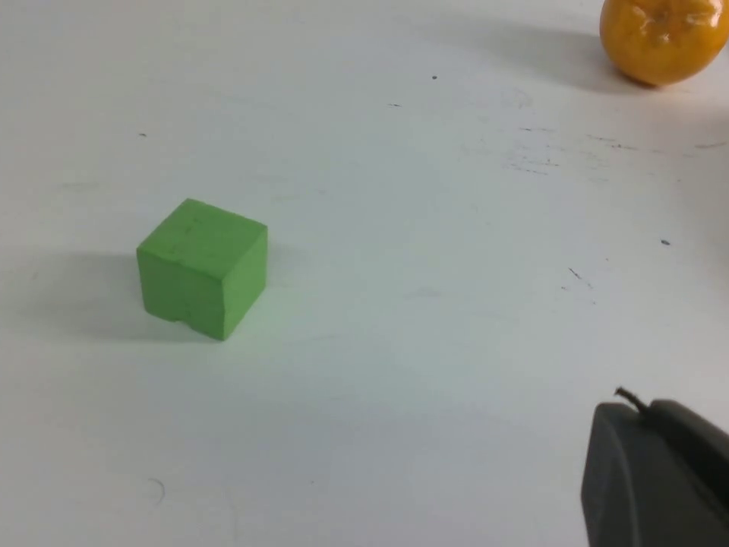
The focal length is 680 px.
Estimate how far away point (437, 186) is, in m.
0.345
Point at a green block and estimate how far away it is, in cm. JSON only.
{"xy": [203, 251], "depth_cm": 23.6}
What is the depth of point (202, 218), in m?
0.249
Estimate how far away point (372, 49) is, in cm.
44.4
